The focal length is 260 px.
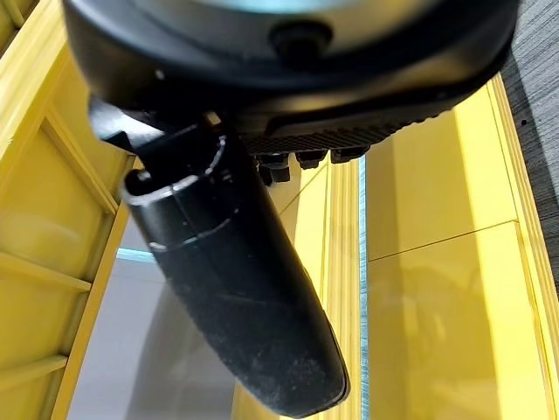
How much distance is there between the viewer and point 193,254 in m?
0.064

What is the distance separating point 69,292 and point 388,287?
642 millimetres

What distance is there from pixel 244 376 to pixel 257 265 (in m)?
0.036

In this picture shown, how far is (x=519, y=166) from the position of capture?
471mm

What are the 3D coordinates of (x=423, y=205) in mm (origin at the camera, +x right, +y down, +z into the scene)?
(335, -30, 610)

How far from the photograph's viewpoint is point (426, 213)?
59.8 centimetres

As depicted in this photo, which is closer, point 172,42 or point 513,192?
point 172,42

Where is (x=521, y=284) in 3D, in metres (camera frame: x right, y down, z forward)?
(0.382, 0.105, 0.411)

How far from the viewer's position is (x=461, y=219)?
0.523 meters

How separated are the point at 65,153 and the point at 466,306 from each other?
2.180 ft

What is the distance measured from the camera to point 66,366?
0.411m

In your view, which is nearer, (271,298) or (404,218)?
(271,298)

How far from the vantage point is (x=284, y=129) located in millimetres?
67

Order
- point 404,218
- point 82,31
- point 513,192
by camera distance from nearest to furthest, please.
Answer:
point 82,31 → point 513,192 → point 404,218

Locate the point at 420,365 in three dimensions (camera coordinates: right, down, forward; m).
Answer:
(0.285, 0.296, 0.528)

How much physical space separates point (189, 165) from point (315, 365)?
0.068 m

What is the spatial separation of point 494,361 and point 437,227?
0.259 metres

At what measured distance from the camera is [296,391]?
8.2 cm

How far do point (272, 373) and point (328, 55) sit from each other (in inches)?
3.26

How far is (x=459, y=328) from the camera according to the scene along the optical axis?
47.9 centimetres

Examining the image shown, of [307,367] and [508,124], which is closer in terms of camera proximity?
[307,367]

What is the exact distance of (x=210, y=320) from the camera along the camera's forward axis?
0.070 metres

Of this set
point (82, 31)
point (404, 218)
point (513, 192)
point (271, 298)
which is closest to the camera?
point (82, 31)
